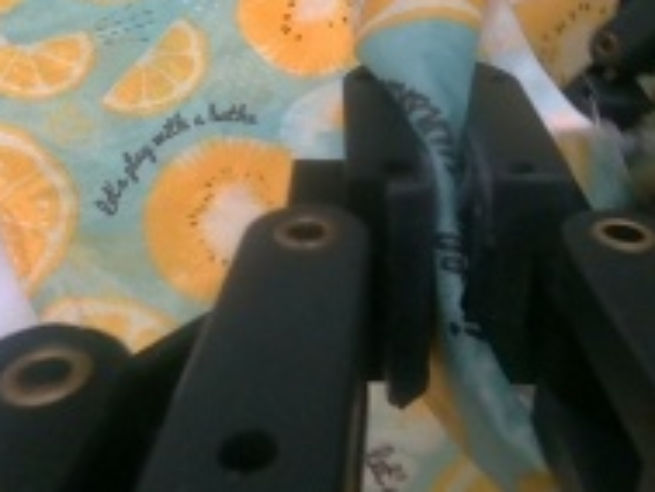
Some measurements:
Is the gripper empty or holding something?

Holding a fold of the printed material

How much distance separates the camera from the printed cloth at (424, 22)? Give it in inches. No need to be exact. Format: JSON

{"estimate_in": 4}

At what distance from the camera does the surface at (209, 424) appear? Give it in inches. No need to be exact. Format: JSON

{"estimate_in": 2}

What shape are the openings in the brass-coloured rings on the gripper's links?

Round

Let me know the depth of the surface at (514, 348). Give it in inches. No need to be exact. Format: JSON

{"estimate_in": 4}

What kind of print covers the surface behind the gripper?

Fruit slices with cursive writing

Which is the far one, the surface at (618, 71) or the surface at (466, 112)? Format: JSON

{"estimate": "surface at (618, 71)"}

